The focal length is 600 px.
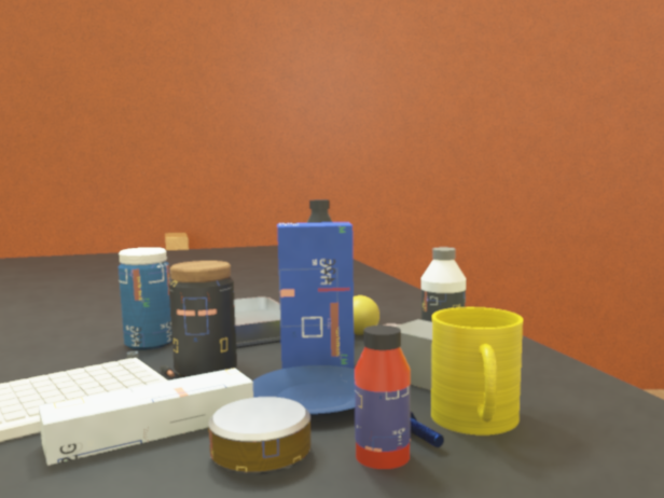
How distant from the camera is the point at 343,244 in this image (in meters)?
0.69

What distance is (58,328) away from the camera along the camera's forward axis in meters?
0.95

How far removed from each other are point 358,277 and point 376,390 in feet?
2.88

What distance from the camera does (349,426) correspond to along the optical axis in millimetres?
562

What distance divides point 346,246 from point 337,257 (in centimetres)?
1.6

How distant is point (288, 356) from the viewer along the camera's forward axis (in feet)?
2.31

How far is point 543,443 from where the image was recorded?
51.6 centimetres

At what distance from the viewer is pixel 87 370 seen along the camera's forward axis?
68.9 centimetres

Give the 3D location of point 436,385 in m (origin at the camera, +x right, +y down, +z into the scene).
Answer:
(0.098, 0.128, 0.561)

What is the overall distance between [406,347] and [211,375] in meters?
0.21

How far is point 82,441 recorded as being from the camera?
51.1 centimetres

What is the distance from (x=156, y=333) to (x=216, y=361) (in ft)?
0.53

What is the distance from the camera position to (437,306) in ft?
2.58

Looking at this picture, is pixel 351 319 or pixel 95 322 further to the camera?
pixel 95 322

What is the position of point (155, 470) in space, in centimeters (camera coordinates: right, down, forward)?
(-14.2, 17.9, 48.6)

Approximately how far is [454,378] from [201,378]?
0.25 m

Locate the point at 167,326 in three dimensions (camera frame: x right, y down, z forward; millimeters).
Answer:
(-225, 106, 833)

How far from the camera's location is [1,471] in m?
0.49

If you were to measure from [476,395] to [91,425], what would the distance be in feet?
1.10
